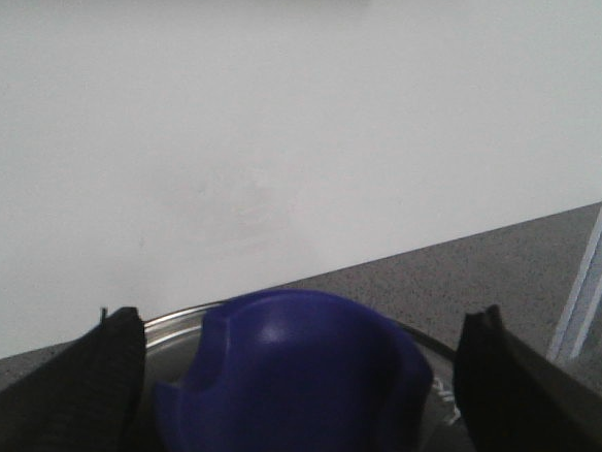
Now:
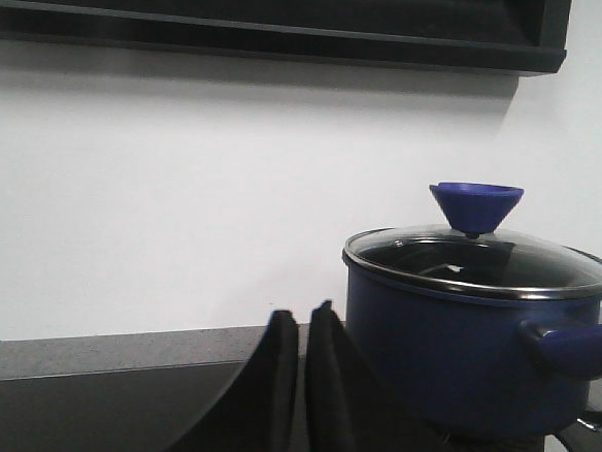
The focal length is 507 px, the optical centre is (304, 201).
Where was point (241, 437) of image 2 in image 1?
on the gripper
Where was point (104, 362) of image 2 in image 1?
out of view
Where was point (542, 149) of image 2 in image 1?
[431, 37]
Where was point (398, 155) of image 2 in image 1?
[204, 55]
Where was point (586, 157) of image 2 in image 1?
[485, 47]
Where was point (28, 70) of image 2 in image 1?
out of view
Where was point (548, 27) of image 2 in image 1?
out of view
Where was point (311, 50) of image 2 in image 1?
out of view
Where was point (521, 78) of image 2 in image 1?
out of view
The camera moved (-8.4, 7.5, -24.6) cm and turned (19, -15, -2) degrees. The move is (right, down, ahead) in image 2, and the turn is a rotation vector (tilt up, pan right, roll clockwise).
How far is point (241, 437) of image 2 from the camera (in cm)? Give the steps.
Match in image 1: it moves with the camera, so can't triangulate
Depth by eye ≈ 6.6 cm
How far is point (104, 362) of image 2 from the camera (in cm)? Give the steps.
Match in image 1: out of view, so can't triangulate
Depth by eye ≈ 50.2 cm
